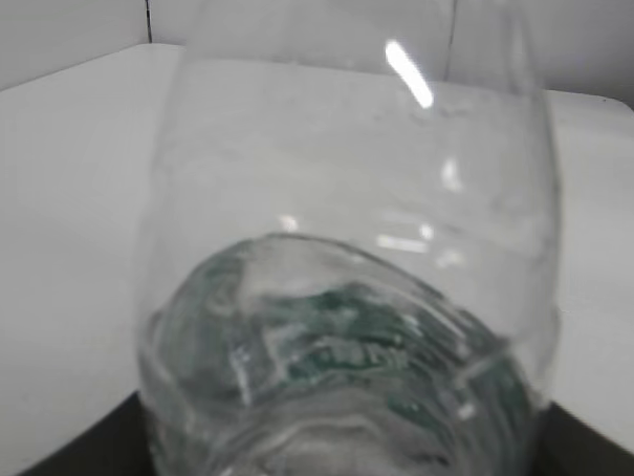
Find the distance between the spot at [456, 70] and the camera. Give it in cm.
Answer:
Roughly 56.0 cm.
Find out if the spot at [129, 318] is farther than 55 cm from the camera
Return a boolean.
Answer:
False
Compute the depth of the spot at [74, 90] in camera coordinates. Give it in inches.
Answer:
Roughly 19.3 in.
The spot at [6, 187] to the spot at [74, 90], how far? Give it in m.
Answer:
Roughly 0.202 m.
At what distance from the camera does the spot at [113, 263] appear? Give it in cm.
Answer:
Roughly 26.4 cm.
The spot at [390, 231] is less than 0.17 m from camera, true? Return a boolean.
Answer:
False
